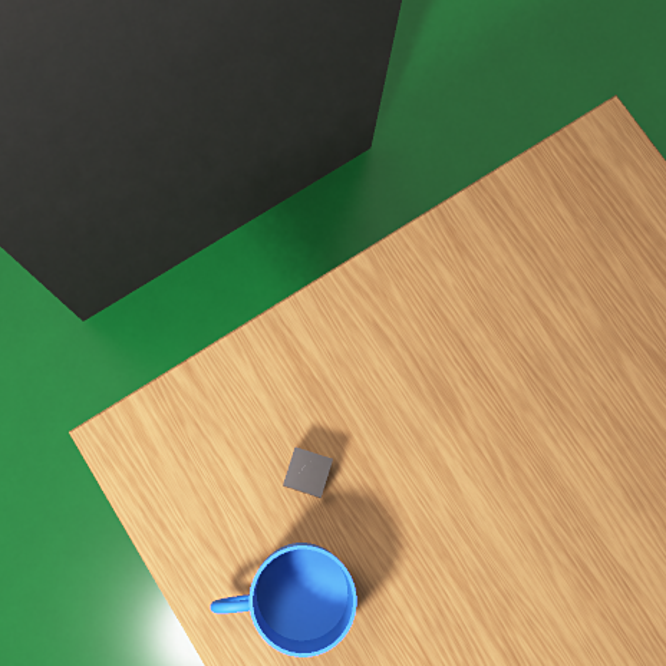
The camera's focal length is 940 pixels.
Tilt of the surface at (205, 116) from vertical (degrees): 0
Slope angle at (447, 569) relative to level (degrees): 0
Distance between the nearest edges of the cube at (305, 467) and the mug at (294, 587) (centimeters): 4.3
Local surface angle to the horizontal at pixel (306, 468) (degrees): 0
